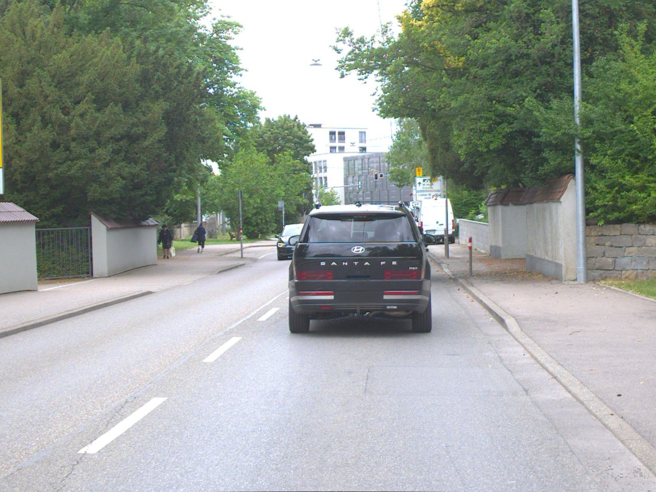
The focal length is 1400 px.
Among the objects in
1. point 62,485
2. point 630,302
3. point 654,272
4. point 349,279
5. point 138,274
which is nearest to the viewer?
point 62,485

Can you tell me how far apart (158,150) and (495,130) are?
51.4 feet

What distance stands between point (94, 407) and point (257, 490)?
4.23 metres

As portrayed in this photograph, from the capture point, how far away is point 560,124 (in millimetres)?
28823

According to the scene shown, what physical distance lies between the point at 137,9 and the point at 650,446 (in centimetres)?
4660

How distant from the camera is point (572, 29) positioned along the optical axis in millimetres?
31864

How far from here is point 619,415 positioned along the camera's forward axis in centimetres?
1099

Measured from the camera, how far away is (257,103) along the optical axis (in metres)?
79.2

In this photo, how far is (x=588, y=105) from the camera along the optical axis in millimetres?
28291

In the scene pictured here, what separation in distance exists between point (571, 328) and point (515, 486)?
1114 cm

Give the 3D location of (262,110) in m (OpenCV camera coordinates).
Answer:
(-3.68, -7.56, 78.53)

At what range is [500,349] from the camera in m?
17.4

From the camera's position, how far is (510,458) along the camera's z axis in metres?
9.14

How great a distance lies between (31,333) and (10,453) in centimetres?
1213

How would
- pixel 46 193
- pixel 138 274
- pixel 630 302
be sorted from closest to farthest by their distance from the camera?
pixel 630 302 → pixel 46 193 → pixel 138 274

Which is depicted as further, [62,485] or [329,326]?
[329,326]

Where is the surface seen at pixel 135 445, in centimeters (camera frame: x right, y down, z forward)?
(-133, 138, 976)

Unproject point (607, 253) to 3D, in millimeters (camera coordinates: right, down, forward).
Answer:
(5748, 153, 28871)

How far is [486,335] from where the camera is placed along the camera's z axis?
19.4 metres

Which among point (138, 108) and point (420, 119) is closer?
point (420, 119)

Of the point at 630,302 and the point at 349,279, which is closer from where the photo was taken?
the point at 349,279

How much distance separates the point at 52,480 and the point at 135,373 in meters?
6.59

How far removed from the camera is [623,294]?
1054 inches
